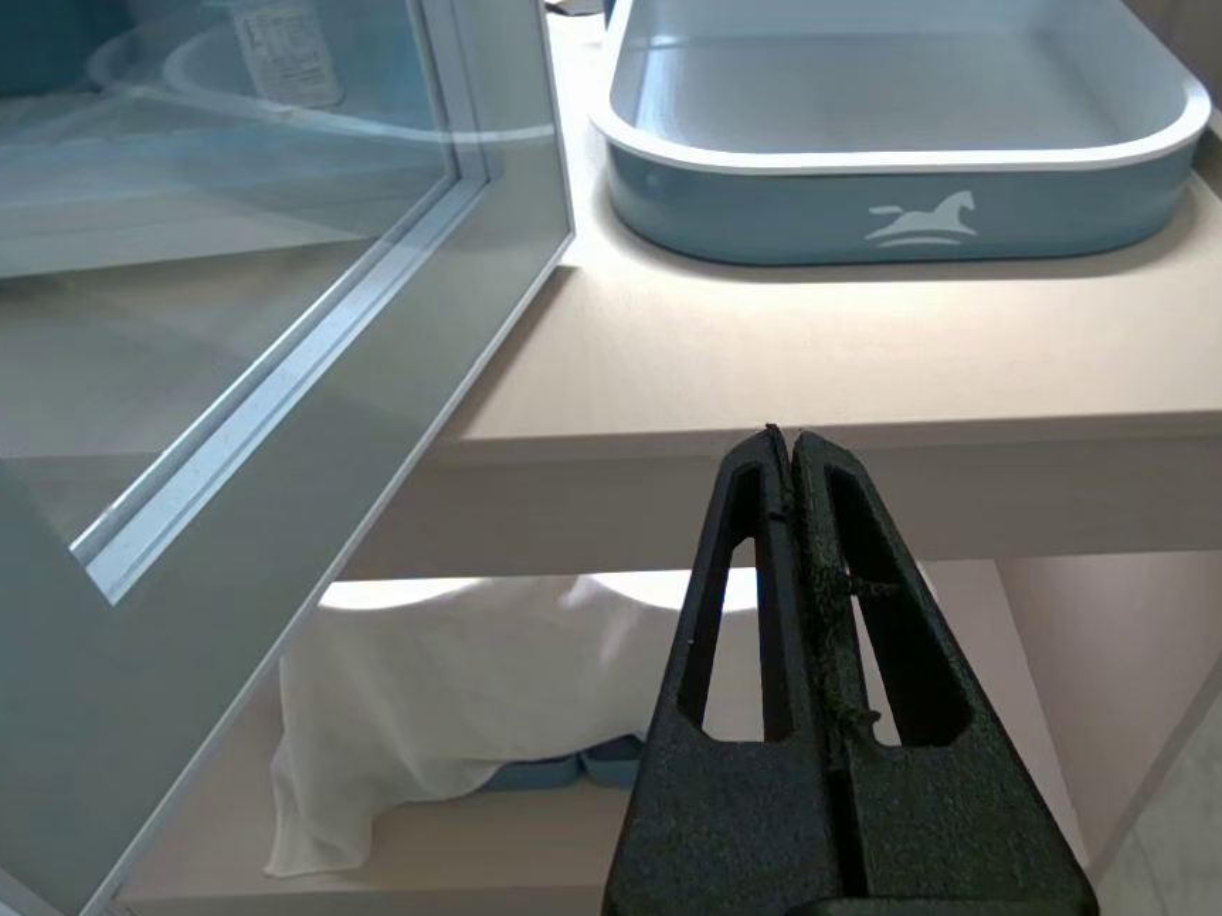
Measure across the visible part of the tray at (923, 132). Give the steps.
Real span ≈ 30.8 cm
Endpoints: (603, 132), (1201, 132)
Apparent span = 1201 - 603 = 598 px
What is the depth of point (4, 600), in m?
0.202
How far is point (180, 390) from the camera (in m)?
0.429
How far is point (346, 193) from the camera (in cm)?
47.7
